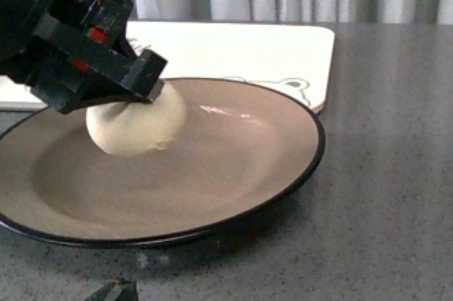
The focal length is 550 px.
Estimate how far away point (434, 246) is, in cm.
34.7
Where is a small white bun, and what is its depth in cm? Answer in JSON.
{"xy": [126, 130], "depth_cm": 35.1}
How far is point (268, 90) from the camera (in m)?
0.44
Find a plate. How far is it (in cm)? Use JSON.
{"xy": [251, 144], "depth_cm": 41.1}
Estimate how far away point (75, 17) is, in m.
0.27
